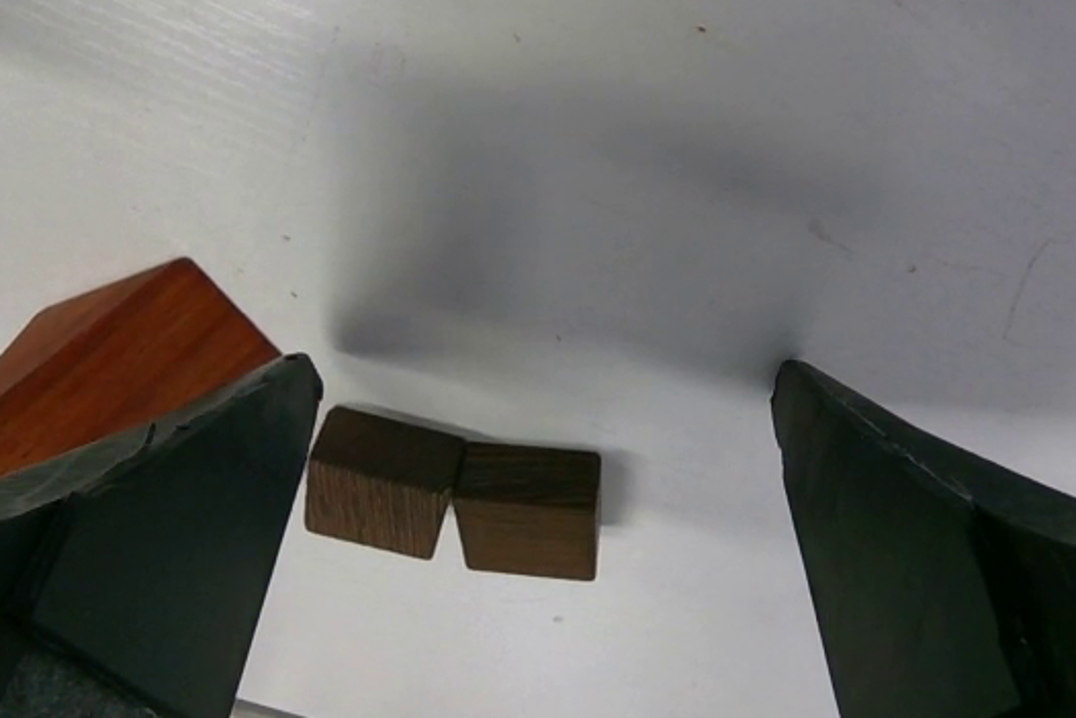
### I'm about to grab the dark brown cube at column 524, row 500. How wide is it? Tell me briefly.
It measures about 1.2 in.

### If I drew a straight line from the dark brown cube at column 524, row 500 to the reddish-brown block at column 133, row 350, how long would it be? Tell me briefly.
About 3.2 in apart.

